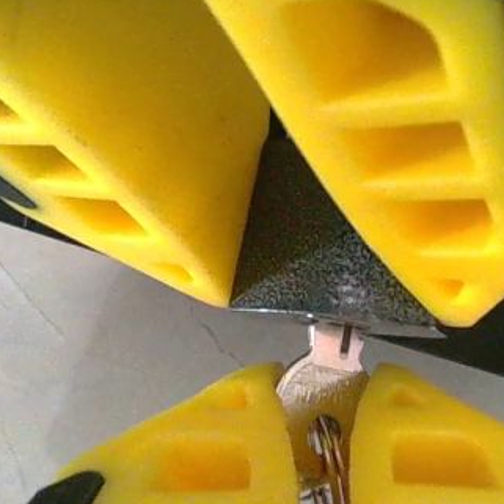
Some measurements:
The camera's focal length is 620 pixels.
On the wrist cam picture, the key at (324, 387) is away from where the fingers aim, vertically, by 0.3 centimeters up.
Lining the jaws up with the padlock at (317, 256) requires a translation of 0.1 centimeters left and 2.0 centimeters up.
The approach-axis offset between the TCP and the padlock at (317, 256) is 1.0 centimeters.
